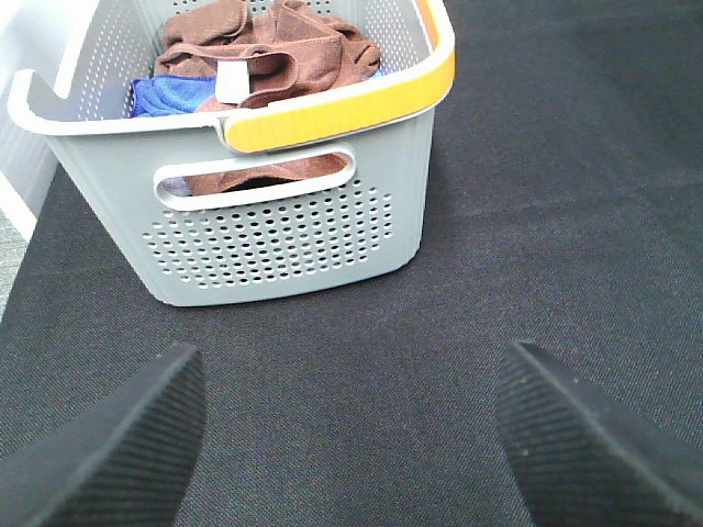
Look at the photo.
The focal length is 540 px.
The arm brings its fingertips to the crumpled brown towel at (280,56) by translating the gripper 5 cm to the left, 5 cm up and 39 cm forward.
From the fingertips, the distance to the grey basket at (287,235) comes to 26 cm.
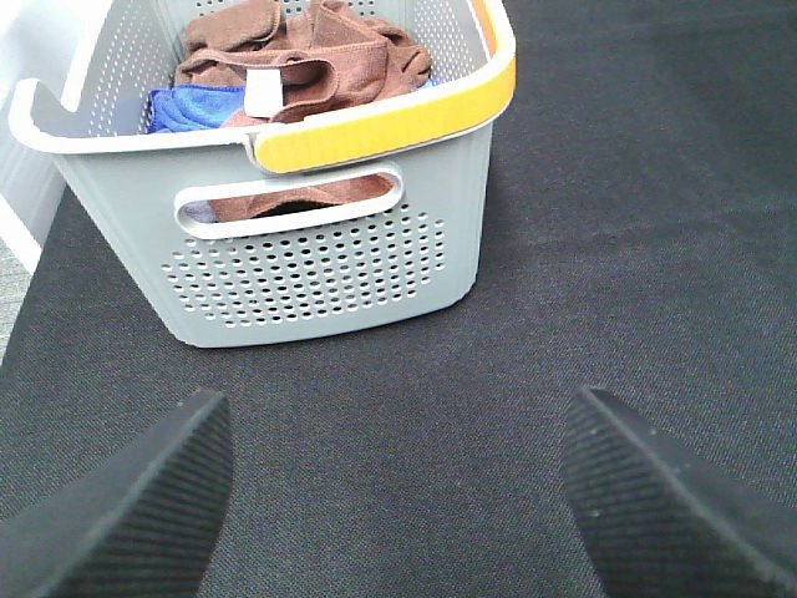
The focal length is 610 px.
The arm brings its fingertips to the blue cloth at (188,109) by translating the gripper 16 cm to the left, 2 cm up and 41 cm forward.
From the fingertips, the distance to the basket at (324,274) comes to 27 cm.
